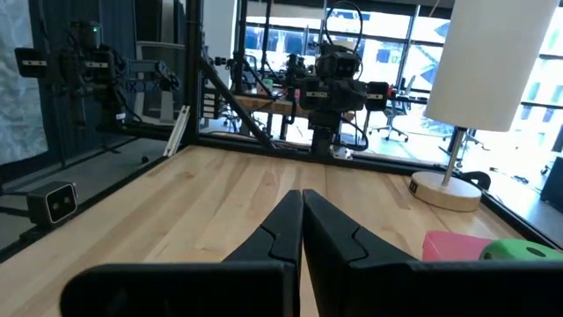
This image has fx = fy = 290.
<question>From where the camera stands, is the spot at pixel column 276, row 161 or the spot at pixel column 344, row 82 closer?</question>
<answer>the spot at pixel column 344, row 82</answer>
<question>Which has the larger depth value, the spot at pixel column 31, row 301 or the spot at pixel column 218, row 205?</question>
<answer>the spot at pixel column 218, row 205</answer>
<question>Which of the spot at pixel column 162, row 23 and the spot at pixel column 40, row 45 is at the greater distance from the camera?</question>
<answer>the spot at pixel column 162, row 23</answer>
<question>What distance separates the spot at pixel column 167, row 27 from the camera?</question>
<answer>approximately 335.8cm</answer>
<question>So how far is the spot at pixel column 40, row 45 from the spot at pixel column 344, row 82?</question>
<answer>approximately 282.1cm</answer>
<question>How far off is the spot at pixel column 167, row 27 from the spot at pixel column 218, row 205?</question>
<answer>approximately 350.0cm</answer>
